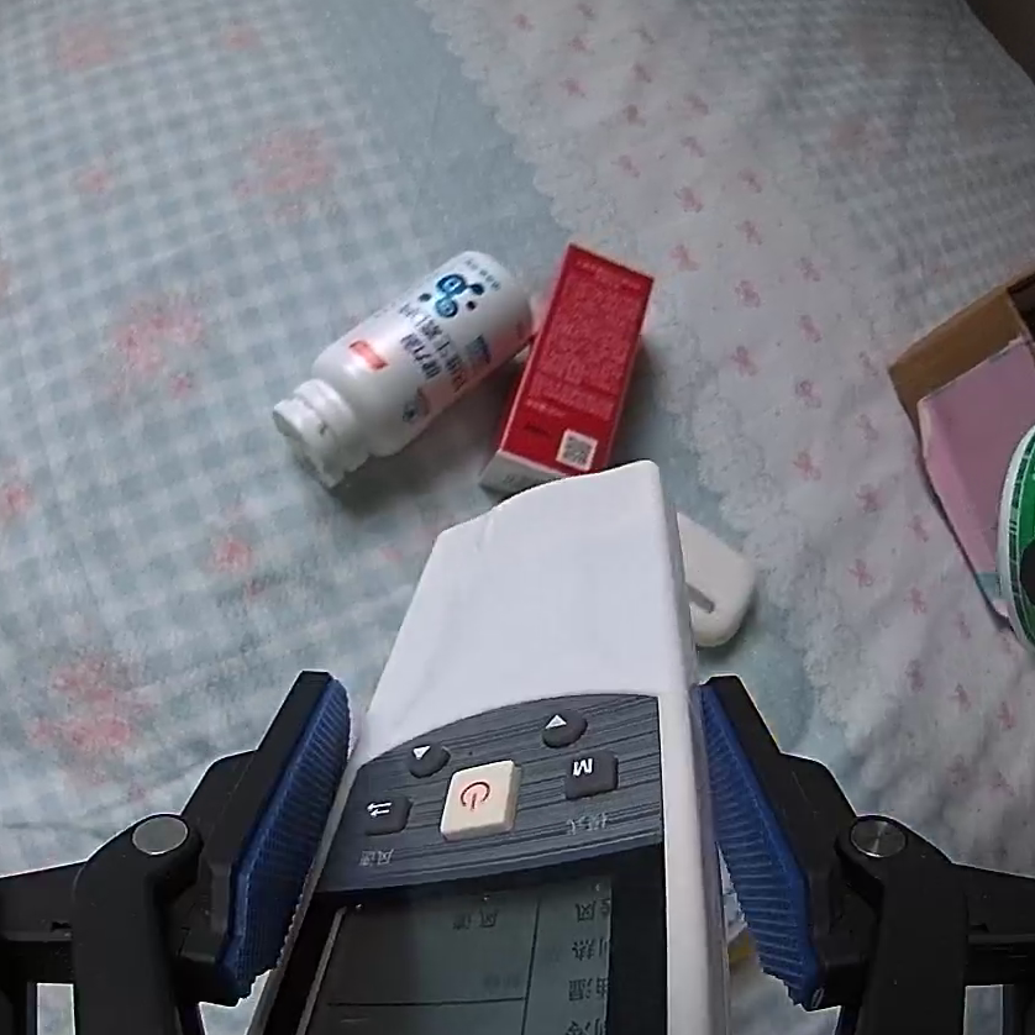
Q: The white bottle at <373, 390>: how wide? Use inches.
A: 1.8
